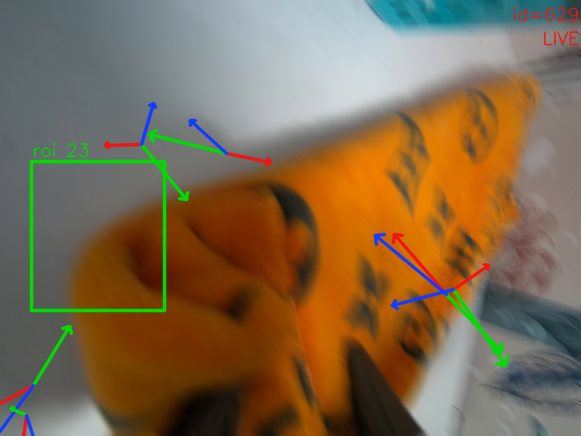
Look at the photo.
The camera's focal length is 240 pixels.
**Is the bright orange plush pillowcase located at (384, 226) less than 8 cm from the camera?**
no

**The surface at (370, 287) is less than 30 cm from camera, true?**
yes

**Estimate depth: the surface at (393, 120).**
15.3 cm

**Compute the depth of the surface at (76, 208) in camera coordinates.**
7.3 cm

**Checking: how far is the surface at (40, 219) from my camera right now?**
6.8 cm

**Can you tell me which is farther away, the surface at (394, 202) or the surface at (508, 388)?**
the surface at (508, 388)

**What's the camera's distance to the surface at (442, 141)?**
19.3 cm

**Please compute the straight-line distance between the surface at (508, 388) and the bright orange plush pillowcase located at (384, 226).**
65.9 cm

